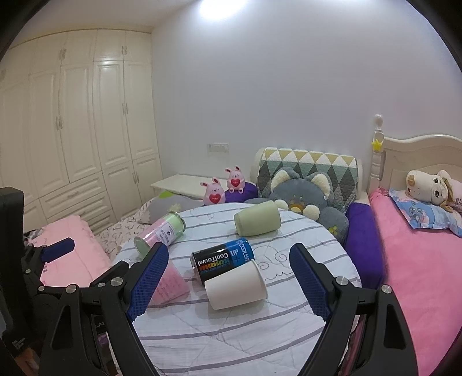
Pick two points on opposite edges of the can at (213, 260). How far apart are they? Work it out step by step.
True size ~ 11.3 cm
Edges: (193, 270), (249, 243)
Apparent size = sqrt((249 - 193)**2 + (270 - 243)**2) = 62 px
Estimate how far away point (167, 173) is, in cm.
213.8
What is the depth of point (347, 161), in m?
0.92
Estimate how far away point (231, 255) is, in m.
0.31
